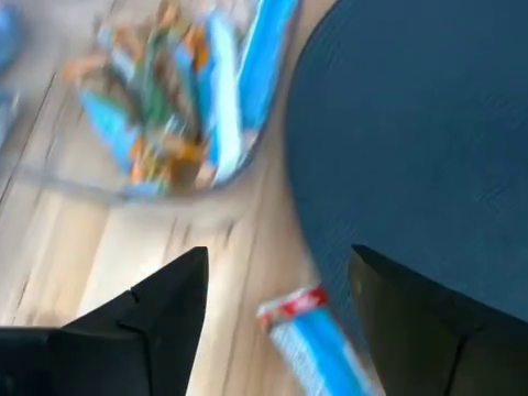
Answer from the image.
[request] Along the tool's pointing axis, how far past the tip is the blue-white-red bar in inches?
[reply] 2.5 inches.
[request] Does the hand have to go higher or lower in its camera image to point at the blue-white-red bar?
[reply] Down.
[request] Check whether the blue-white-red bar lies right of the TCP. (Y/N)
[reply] Y.
